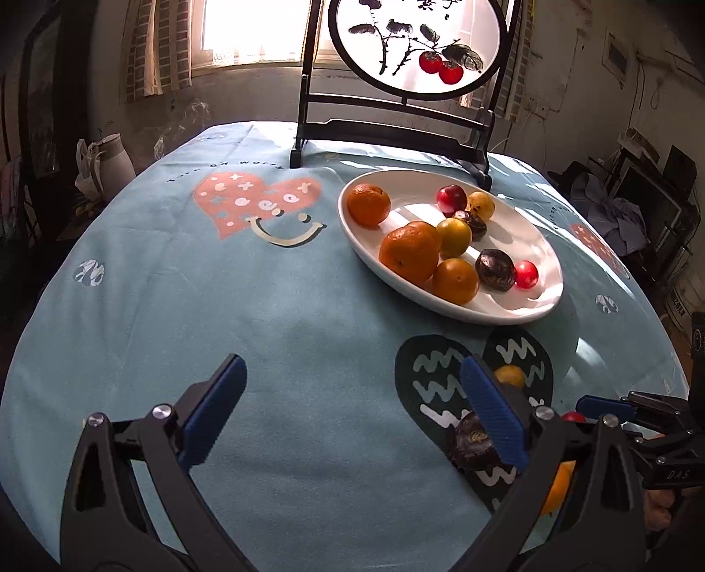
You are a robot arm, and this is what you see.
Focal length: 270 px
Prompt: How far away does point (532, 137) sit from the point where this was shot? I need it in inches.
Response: approx. 37 in

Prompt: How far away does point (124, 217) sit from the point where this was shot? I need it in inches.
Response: approx. 9 in

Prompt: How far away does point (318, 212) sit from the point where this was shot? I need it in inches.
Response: approx. 12 in

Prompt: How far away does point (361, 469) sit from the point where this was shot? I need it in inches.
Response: approx. 5 in

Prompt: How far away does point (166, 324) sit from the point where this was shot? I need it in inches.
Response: approx. 6 in

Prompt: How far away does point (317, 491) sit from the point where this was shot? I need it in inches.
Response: approx. 4 in

